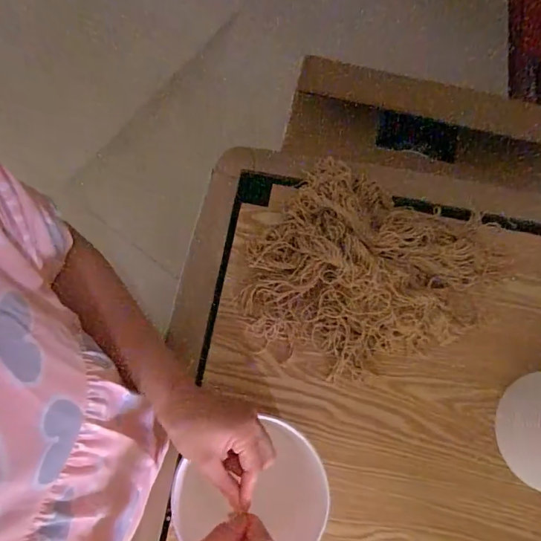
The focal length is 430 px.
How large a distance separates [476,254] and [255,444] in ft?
1.48

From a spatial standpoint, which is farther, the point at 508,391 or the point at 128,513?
the point at 508,391

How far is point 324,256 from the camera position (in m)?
0.59

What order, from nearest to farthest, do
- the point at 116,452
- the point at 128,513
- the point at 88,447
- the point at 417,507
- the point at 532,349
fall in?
the point at 88,447 → the point at 116,452 → the point at 128,513 → the point at 417,507 → the point at 532,349

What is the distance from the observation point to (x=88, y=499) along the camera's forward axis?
339 millimetres

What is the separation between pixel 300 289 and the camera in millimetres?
610

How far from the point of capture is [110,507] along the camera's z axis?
15.07 inches

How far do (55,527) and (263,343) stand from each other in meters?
0.35

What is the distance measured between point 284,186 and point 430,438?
42.3 cm

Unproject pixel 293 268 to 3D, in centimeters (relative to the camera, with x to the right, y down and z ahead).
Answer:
(3.4, -0.3, 61.7)

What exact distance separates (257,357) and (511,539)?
0.41 meters

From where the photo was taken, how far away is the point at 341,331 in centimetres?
60.3

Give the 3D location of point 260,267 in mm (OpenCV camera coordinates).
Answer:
(-15, -4, 635)

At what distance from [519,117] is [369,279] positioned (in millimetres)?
332

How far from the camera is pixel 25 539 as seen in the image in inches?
10.81

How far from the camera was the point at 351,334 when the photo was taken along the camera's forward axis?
602mm

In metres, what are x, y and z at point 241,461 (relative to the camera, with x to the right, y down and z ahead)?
(-0.025, 0.164, 0.369)

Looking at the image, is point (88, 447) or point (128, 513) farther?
point (128, 513)

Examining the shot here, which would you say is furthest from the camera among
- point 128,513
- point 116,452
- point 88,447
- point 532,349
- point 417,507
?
point 532,349

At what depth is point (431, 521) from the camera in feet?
1.85

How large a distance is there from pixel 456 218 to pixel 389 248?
15.0 cm

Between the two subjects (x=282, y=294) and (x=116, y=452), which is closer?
(x=116, y=452)

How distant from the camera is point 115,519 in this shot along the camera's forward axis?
39.8cm
